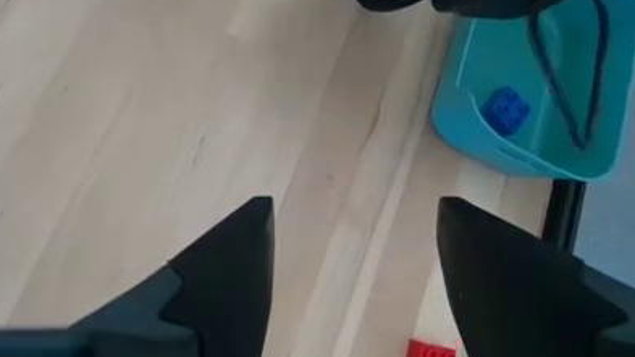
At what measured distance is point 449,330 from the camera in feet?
1.47

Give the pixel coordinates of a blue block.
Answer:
[506,107]

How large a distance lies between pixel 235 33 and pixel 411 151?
0.18 meters

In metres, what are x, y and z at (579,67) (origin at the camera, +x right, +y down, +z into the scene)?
(0.247, -0.106, 0.496)

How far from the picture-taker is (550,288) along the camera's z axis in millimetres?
71

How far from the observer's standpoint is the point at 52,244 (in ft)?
1.14

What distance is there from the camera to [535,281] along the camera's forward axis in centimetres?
7.3

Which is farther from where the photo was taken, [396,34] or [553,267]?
[396,34]

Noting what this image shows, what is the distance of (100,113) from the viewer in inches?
14.44

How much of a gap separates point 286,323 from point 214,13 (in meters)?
0.25

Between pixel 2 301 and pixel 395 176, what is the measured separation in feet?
0.99

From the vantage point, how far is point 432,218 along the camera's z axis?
455 mm

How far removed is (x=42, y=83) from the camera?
0.35m

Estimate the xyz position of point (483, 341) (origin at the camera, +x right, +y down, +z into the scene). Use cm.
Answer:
(2.7, 2.6, 8.9)

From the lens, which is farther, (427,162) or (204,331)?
(427,162)

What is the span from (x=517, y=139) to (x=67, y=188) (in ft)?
1.28

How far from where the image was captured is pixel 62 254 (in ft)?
1.14

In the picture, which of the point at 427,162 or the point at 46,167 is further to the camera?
the point at 427,162
